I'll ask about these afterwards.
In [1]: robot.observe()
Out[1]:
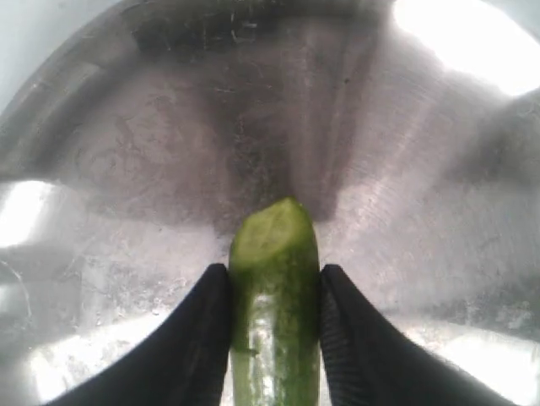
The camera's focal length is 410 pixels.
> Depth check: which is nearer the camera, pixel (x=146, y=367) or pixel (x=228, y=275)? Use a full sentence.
Comparing pixel (x=146, y=367) with pixel (x=228, y=275), the nearer to the camera is pixel (x=146, y=367).
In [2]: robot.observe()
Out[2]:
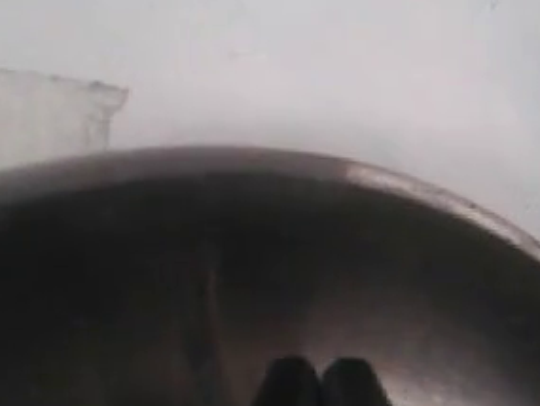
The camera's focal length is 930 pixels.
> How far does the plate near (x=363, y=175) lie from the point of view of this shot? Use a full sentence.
The depth of the plate near (x=363, y=175) is 14.5 centimetres.
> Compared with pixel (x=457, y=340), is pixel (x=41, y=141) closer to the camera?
yes
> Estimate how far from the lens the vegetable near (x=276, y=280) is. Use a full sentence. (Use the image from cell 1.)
The distance from the camera to the vegetable near (x=276, y=280) comes out to 10.8 centimetres.
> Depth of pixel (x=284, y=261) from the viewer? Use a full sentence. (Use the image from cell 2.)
Pixel (x=284, y=261) appears at a camera distance of 13.3 centimetres.
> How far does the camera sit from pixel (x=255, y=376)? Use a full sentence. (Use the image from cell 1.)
Pixel (x=255, y=376) appears at a camera distance of 10.4 centimetres.
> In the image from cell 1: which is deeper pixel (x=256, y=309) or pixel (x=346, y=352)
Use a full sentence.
For pixel (x=256, y=309) versus pixel (x=346, y=352), the deeper object is pixel (x=256, y=309).
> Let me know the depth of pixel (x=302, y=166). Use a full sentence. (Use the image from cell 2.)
Pixel (x=302, y=166) sits 13.9 centimetres from the camera.
